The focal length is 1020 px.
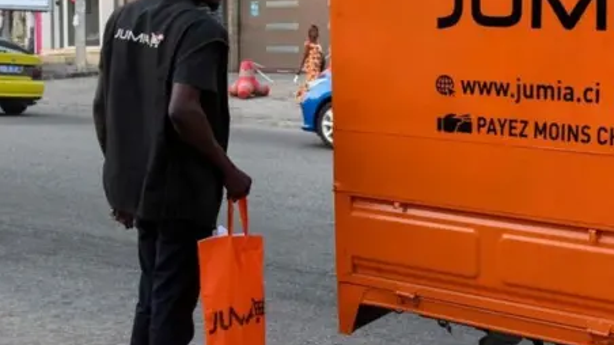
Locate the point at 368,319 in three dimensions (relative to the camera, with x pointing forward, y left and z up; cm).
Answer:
(382, -23, -55)

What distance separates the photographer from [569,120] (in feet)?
10.3

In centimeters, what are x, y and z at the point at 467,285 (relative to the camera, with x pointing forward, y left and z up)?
(339, -53, -38)

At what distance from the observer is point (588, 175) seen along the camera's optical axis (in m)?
3.12

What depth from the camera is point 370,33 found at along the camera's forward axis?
138 inches

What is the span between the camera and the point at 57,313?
5882 mm

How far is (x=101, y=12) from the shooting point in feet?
106

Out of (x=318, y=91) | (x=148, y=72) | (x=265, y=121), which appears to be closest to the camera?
(x=148, y=72)

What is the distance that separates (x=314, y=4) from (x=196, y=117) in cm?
2305

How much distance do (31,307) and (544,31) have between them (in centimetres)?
388

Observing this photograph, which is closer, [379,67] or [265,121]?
[379,67]

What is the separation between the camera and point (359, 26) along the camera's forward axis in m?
3.54

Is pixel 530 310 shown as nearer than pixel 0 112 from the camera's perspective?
Yes

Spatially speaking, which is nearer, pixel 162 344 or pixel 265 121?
pixel 162 344

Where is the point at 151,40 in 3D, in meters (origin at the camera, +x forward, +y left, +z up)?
(3.67, 0.56, 0.47)

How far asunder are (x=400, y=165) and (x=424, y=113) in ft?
0.66

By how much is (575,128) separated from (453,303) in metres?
0.74

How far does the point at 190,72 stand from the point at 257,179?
22.0 feet

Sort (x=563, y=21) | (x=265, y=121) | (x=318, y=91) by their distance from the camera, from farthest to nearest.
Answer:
1. (x=265, y=121)
2. (x=318, y=91)
3. (x=563, y=21)

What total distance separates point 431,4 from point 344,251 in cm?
93

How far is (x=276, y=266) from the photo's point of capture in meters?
6.81

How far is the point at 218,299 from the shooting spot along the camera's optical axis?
360 centimetres

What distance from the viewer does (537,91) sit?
319 centimetres
